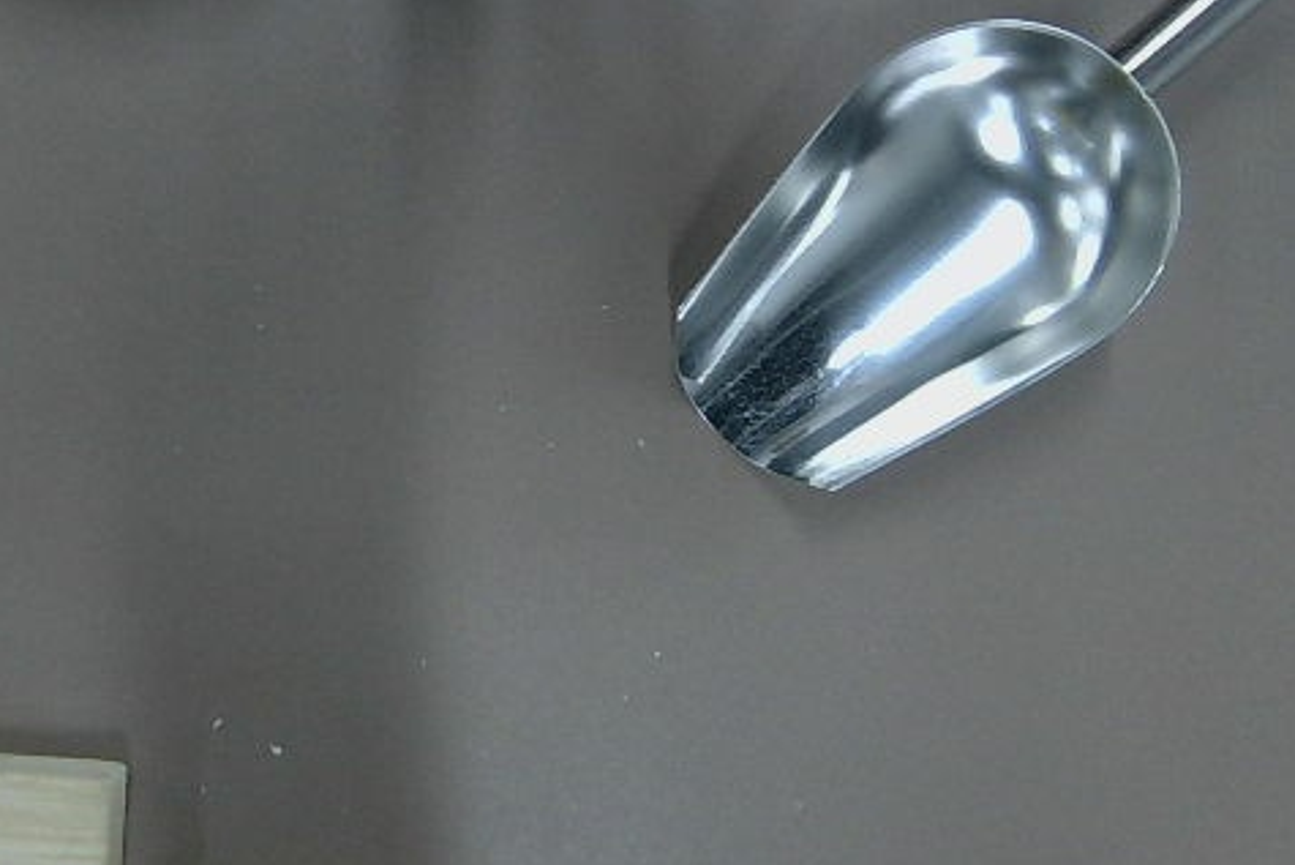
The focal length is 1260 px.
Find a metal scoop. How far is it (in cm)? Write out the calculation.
Position in the image: (969, 227)
Endpoints: (992, 22), (1145, 293)
Span in pixels = √((1145 - 992)² + (293 - 22)²) = 311 px
Physical span ≈ 8.5 cm
Depth = focal length × physical span / span in pixels = 1260 × 8.5 / 311 = 34.4 cm
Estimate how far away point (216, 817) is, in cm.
37.8
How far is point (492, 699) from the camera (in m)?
0.380
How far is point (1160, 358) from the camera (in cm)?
38.5
